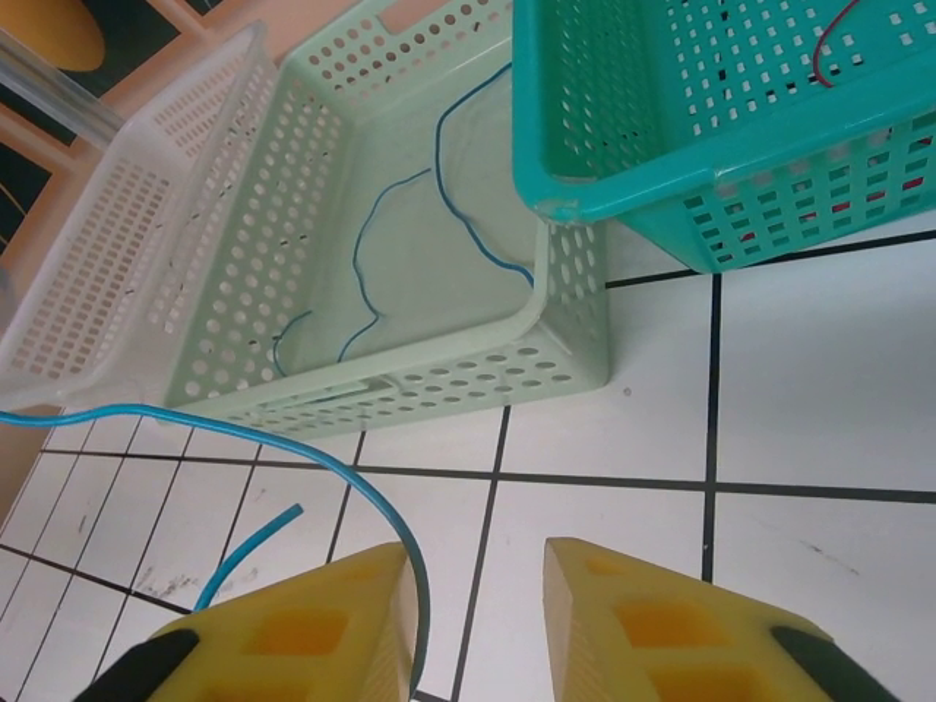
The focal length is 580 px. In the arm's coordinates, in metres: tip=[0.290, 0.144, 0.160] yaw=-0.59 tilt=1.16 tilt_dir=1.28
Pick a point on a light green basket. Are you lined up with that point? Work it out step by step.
Light green basket: pixel (465, 340)
Where the gripper would land if lowered vertically: (723, 662)
Error right in the picture ≈ -0.045 m
Error up in the picture ≈ 0.101 m
Picture right, in the arm's axes = (cos(yaw), sin(yaw)) = (cos(-0.59), sin(-0.59)) = (0.831, -0.556)
Picture up, in the arm's axes = (-sin(yaw), cos(yaw)) = (0.556, 0.831)
Move = error right · picture right + error up · picture up = -0.045 · (0.831, -0.556) + 0.101 · (0.556, 0.831) = (0.019, 0.109) m
Goal = tip + move = (0.290, 0.144) + (0.019, 0.109) = (0.309, 0.253) m
Distance to move = √(0.019² + 0.109²) = 0.111 m
Lined up (within 0.02 m)? 0.111 ≥ 0.02, so no
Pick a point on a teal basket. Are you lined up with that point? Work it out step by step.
Teal basket: pixel (677, 117)
Where the gripper would land if lowered vertically: (723, 662)
Error right in the picture ≈ 0.044 m, ignoring height (the point only appears left of the landing spot because of the viewpoint)
Error up in the picture ≈ 0.256 m
Picture right, in the arm's axes = (cos(yaw), sin(yaw)) = (cos(-0.59), sin(-0.59)) = (0.831, -0.556)
Picture up, in the arm's axes = (-sin(yaw), cos(yaw)) = (0.556, 0.831)
Move = error right · picture right + error up · picture up = 0.044 · (0.831, -0.556) + 0.256 · (0.556, 0.831) = (0.179, 0.188) m
Goal = tip + move = (0.290, 0.144) + (0.179, 0.188) = (0.469, 0.332) m
Distance to move = √(0.179² + 0.188²) = 0.260 m
Lined up (within 0.02 m)? 0.260 ≥ 0.02, so no
